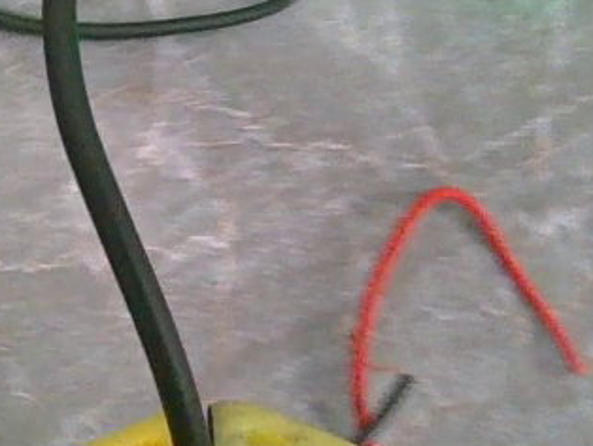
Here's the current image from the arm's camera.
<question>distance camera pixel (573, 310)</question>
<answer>24.2 cm</answer>
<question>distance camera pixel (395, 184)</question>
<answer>19.1 cm</answer>
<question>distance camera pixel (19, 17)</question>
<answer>12.6 cm</answer>
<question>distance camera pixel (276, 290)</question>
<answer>16.5 cm</answer>
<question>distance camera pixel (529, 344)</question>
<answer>22.7 cm</answer>
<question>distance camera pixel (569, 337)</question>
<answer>24.0 cm</answer>
